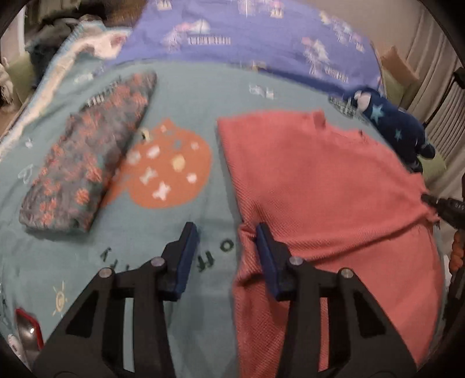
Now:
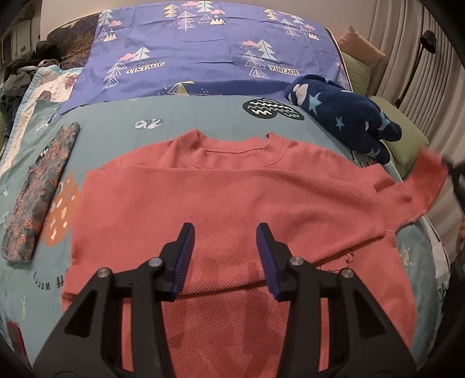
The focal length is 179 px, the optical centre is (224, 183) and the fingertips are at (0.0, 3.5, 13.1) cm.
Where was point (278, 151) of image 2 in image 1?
[371, 145]
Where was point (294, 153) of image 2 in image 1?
[380, 150]
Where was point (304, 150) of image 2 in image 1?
[383, 149]
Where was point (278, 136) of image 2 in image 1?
[366, 134]
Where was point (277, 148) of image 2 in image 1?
[370, 143]
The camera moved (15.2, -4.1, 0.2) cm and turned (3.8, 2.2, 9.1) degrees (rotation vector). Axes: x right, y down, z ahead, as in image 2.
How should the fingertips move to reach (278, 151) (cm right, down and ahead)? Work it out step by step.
Match in image 1: (371, 145)
Lens distortion: too large to triangulate
Estimated depth ~ 22.7 cm
Right of the camera ~ 7.2 cm
Down from the camera ~ -4.3 cm
Offset = (right, down, depth) - fingertips = (7.2, -4.3, 22.7) - (0.0, 3.5, 13.1) = (7.2, -7.8, 9.6) cm
Between the fingers? no
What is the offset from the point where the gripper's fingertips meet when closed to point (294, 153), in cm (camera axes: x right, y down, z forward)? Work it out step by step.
Match in image 1: (380, 150)
Lens distortion: too large to triangulate
Estimated depth ~ 22.8 cm
Right of the camera ~ 9.5 cm
Down from the camera ~ -4.1 cm
Offset = (right, down, depth) - fingertips = (9.5, -4.1, 22.8) - (0.0, 3.5, 13.1) = (9.5, -7.6, 9.7) cm
Between the fingers? no
